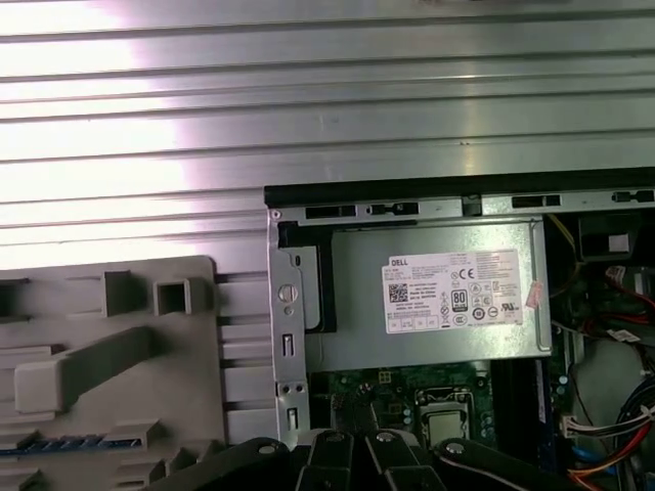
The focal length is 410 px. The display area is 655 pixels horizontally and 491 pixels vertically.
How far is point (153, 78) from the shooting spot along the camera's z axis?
38.4 cm

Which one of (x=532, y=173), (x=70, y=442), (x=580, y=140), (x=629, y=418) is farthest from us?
(x=580, y=140)

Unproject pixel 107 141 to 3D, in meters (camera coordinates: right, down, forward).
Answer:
(-0.207, -0.104, 0.381)

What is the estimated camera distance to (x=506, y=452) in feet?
1.187

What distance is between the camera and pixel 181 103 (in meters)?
0.383

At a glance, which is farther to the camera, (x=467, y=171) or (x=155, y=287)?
(x=467, y=171)

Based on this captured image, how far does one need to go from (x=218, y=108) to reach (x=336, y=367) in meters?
0.278

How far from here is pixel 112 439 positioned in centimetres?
34.4

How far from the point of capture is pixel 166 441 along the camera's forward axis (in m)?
0.367

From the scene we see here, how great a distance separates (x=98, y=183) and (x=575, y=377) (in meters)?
0.485

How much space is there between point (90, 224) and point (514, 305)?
365 mm

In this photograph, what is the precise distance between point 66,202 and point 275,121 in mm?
212

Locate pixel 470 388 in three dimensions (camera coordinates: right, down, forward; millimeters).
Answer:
(130, 124, 364)

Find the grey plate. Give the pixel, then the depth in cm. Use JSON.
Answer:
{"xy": [195, 400], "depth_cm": 36.9}

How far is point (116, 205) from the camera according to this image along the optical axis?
0.379m

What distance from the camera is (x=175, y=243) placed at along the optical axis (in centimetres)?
37.9

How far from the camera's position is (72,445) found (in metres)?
0.348

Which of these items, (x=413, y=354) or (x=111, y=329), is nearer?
(x=413, y=354)
